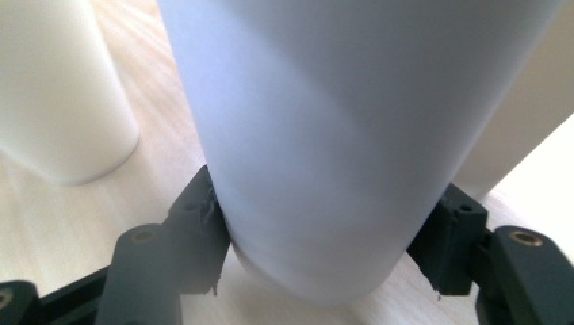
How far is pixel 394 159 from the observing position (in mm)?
47

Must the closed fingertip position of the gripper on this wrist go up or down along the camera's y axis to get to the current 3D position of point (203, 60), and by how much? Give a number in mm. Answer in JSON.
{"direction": "up", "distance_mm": 21}

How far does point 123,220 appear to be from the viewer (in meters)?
0.141

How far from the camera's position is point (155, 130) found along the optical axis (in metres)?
0.178

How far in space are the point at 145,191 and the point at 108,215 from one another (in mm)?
20

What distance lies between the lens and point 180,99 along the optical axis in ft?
0.643

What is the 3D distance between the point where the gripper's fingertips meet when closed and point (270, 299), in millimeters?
53

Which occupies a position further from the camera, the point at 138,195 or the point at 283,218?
the point at 138,195

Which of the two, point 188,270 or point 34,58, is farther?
point 34,58

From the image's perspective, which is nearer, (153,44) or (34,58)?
(34,58)

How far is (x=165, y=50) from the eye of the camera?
233 mm

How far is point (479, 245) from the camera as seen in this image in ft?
0.228

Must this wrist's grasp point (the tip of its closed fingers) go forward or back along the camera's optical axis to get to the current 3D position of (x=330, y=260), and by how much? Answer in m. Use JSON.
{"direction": "back", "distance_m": 0.042}

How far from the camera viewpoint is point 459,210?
7.0cm

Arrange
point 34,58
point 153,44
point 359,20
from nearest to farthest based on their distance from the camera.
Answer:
1. point 359,20
2. point 34,58
3. point 153,44

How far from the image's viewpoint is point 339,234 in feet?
0.204

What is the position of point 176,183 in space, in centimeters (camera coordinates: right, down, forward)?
(-5.8, 1.1, 15.5)

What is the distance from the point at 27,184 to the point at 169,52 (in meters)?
0.133

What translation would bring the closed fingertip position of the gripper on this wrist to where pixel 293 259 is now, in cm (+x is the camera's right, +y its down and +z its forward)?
(-0.7, 1.7, -4.0)

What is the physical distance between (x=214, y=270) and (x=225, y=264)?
1.88 inches

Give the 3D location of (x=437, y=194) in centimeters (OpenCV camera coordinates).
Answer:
(3.1, 0.7, 6.1)

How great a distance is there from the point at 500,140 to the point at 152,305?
13.7 cm

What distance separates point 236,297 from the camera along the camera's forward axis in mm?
120

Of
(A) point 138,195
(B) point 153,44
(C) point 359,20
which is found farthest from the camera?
(B) point 153,44

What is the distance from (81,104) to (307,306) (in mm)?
132

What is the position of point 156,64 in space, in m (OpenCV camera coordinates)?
(-0.098, -0.074, 0.221)
